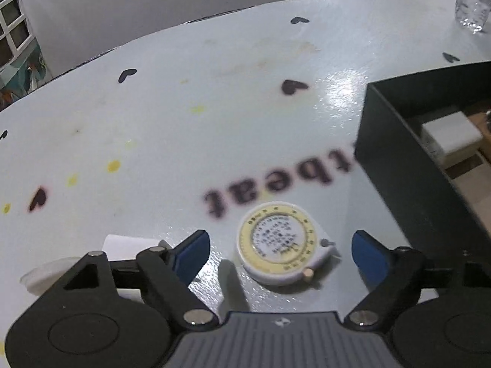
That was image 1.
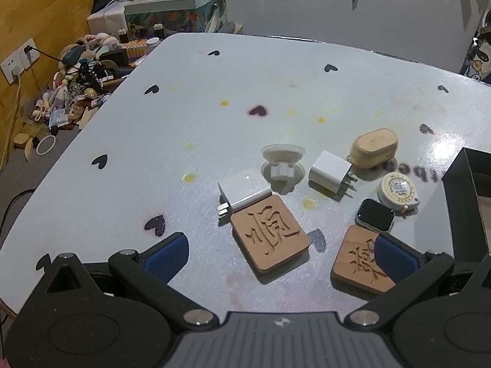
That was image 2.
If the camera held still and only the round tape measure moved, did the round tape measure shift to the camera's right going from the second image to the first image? no
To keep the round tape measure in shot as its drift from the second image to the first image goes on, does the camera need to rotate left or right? left
